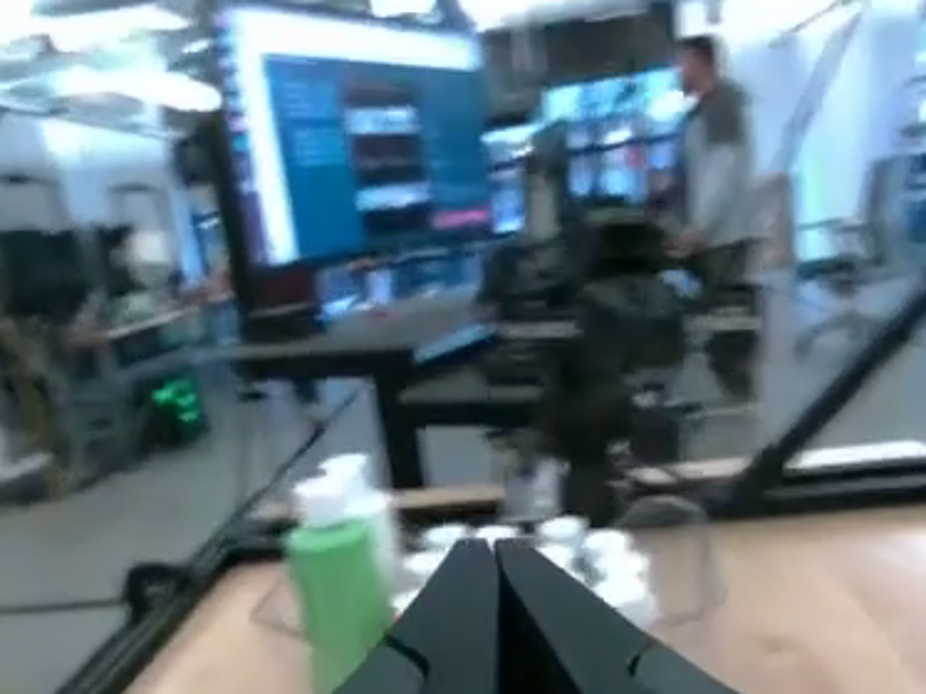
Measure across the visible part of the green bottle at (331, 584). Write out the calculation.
Physical span ≈ 4.7 cm
Edge pixels: (298, 591), (379, 575)
Apparent span = √((379 - 298)² + (591 - 575)²) = 83 px
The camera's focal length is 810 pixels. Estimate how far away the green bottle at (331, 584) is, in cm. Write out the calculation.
Depth = focal length × physical span / apparent span = 810 × 4.7 / 83 = 45.9 cm
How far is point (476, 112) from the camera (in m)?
1.646
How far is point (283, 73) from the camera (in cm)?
126.6
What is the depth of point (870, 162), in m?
4.040
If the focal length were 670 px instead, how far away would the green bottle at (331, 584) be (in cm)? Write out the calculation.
Depth = focal length × physical span / apparent span = 670 × 4.7 / 83 = 37.9 cm
